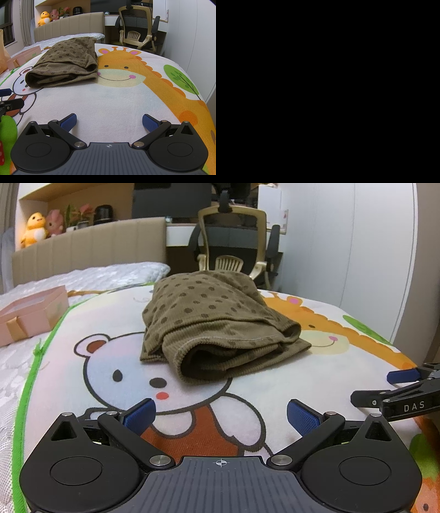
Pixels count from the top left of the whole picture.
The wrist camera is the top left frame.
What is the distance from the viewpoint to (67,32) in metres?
1.249

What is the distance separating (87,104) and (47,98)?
94mm

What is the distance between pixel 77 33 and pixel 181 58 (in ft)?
4.542

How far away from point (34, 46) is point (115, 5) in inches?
54.34

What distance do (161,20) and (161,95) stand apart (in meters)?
1.422

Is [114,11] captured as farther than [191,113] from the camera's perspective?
Yes

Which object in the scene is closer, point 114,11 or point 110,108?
point 110,108

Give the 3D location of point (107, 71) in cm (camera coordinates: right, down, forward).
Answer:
(-0.5, -5.5, 26.6)

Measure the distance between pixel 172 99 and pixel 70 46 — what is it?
1.015ft

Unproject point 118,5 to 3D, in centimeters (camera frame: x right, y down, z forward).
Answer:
(13.4, -137.7, 116.8)

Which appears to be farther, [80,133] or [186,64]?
[186,64]

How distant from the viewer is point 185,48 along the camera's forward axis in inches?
25.80

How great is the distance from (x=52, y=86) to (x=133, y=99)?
0.187 m

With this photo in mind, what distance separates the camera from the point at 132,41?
105.4 centimetres

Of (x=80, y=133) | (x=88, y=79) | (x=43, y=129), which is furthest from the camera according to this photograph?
(x=88, y=79)

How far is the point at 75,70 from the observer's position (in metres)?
0.224

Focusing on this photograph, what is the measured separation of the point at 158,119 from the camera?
0.141 metres

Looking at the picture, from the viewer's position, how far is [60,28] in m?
1.219

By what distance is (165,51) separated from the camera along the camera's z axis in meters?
1.200

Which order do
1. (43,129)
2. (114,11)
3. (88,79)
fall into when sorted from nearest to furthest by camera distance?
1. (43,129)
2. (88,79)
3. (114,11)

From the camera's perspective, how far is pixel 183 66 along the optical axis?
0.733 m

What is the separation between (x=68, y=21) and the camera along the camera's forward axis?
1146mm

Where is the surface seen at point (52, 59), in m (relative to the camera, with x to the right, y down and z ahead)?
(-0.149, -0.084, 0.225)
